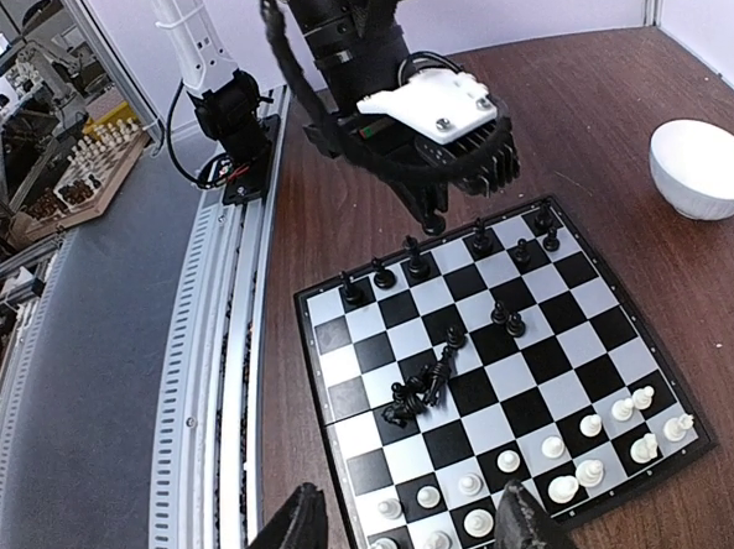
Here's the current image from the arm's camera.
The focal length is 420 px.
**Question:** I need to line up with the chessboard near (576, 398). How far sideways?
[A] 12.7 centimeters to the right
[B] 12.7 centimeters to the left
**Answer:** A

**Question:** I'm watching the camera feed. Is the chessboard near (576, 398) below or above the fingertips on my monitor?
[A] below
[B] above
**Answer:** B

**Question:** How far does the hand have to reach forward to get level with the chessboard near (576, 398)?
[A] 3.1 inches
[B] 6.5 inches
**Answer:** B

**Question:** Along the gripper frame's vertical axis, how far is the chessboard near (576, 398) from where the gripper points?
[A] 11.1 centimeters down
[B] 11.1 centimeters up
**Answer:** A

